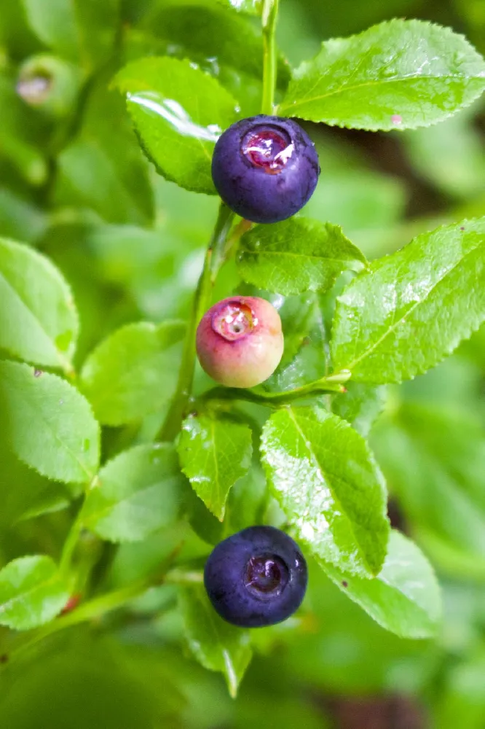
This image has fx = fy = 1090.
The image puts the unripe pink berry at <240, 341> at a depth of 3.2 in.
In this image, the depth of the dark purple blueberry at <265, 168> is roughly 3.1 in.
Between the unripe pink berry at <240, 341> and the dark purple blueberry at <265, 168>, the distance is 0.5 in.
The z-distance from the camera to the green leaf at <327, 488> is 3.3 in.
The 3D distance between the point at <342, 501> and the point at <278, 553> comes to 0.3 in.
The point at <319, 229> sits 3.3 in from the camera.
The point at <278, 553> sits 3.4 in from the camera.
The point at <342, 501> lies at roughly 3.3 in from the camera.
